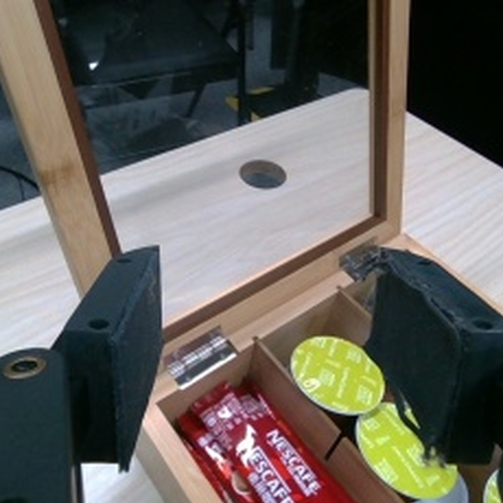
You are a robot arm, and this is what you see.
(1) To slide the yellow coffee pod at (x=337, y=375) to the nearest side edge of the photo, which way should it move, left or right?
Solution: right
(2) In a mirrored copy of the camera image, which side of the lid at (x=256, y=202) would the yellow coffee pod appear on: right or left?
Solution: left
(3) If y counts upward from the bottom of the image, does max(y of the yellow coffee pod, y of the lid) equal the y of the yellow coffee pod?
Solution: no
